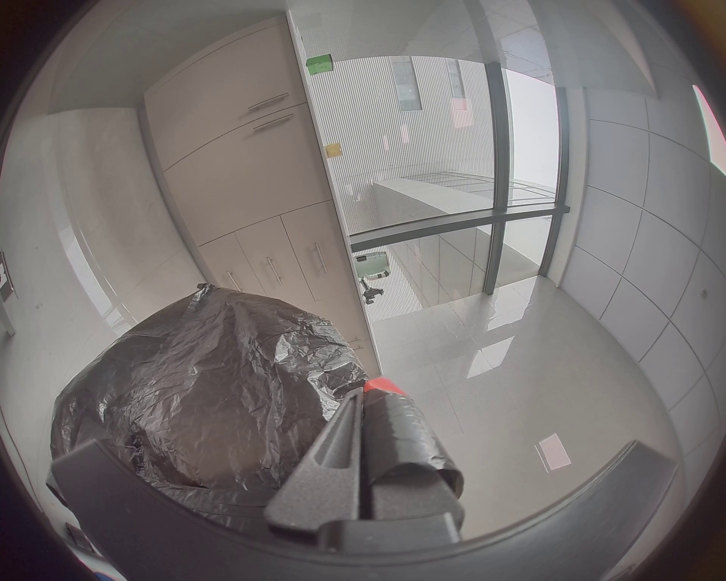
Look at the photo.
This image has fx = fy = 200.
please estimate depth for the spot at pixel <212, 235> -> ~71.5 centimetres
Is the spot at pixel <397, 344> less than 200 centimetres from the camera? -> Yep
What's the distance from my viewpoint to the spot at pixel <429, 374>? -> ~131.7 centimetres
When you look at this picture and think about how far things are from the camera, which would you say is nearer, the spot at pixel <449, 416> or the spot at pixel <426, 377>? -> The spot at pixel <449, 416>
